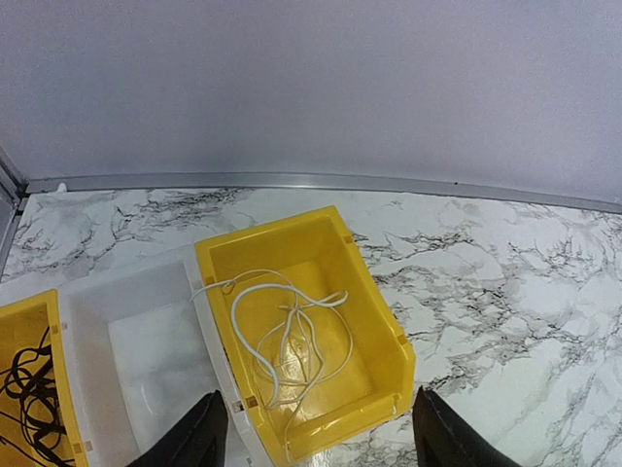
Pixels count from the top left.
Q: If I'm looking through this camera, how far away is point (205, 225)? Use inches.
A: 13.2
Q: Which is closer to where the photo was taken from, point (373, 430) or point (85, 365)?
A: point (85, 365)
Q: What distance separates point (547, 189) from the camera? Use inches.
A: 18.0
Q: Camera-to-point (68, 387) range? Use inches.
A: 6.6
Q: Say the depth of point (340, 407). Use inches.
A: 10.4
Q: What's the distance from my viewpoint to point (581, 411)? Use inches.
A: 11.0
